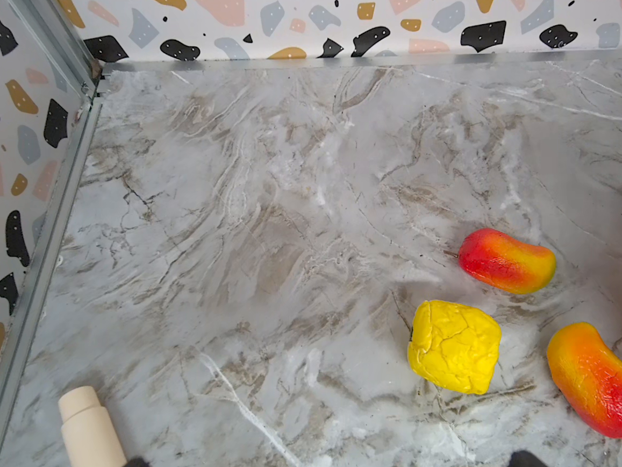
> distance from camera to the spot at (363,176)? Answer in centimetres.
39.6 cm
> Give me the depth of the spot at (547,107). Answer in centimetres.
43.0 cm
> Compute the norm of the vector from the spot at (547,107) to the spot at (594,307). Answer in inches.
9.2 in
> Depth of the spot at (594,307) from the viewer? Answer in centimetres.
31.4 cm
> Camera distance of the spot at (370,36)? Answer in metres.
0.493 m
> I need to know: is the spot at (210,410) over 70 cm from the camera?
no
